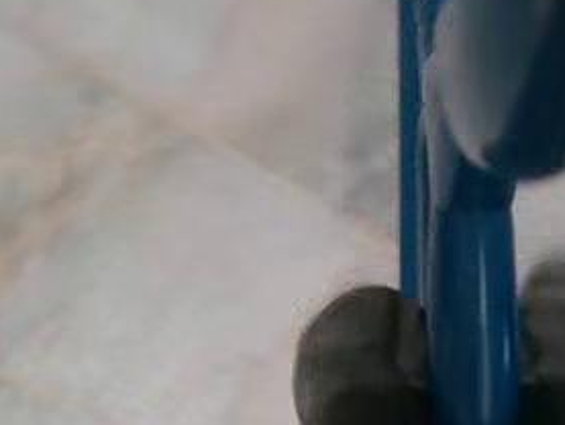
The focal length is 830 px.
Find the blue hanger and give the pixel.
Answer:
(468, 301)

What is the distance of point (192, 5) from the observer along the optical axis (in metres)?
0.67

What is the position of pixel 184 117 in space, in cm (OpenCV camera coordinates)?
(-7.3, -7.1, 66.5)

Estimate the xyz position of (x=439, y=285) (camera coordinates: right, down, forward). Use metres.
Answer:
(0.014, 0.007, 0.075)

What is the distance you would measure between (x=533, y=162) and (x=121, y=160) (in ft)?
2.03

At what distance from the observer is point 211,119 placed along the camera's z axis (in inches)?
25.99

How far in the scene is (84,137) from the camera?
68.1 centimetres

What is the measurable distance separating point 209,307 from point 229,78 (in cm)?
17.5

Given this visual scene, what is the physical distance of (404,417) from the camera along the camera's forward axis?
0.07m

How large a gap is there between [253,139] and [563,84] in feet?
1.91

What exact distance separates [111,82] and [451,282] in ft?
2.07

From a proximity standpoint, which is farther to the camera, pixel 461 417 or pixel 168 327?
pixel 168 327

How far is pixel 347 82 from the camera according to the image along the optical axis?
64.0 centimetres

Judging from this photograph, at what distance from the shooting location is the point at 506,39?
73 mm

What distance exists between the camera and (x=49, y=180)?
2.245 feet

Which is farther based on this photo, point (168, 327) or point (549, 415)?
point (168, 327)

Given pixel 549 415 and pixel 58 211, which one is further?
pixel 58 211

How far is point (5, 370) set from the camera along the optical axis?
682mm
